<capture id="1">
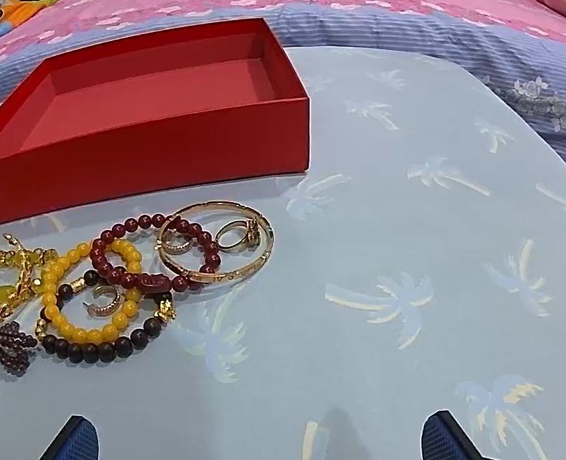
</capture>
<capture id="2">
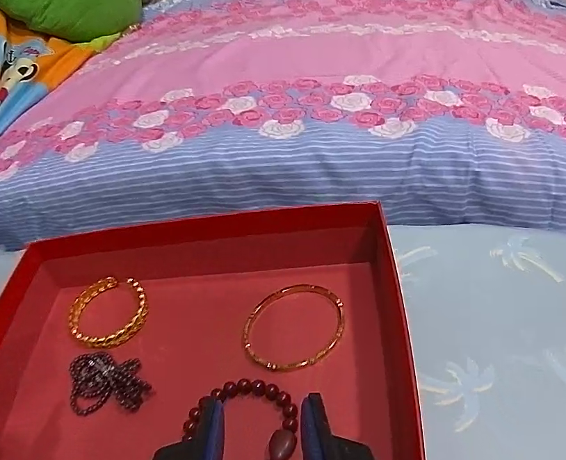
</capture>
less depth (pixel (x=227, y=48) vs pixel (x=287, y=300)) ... pixel (x=287, y=300)
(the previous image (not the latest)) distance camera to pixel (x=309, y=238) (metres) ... 0.227
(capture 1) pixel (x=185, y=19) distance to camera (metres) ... 0.502
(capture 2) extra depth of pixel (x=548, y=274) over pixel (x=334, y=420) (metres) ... 0.051
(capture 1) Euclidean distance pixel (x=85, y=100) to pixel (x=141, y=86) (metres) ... 0.059
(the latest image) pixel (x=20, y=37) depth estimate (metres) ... 0.660
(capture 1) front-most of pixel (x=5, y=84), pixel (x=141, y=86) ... pixel (x=141, y=86)
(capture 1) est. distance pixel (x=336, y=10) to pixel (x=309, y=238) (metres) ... 0.411
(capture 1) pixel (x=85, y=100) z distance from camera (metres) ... 0.398
